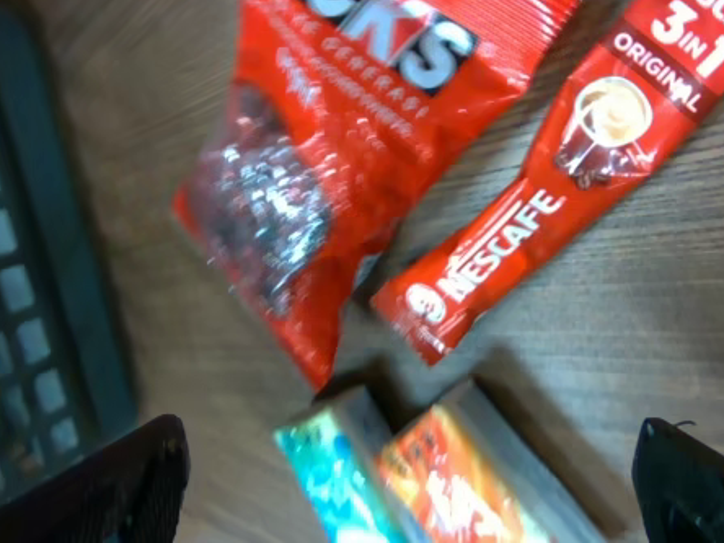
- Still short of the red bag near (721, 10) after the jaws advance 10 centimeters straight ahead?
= nope
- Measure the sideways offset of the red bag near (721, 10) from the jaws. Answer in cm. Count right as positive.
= 6.8
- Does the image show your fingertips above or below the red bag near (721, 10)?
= below
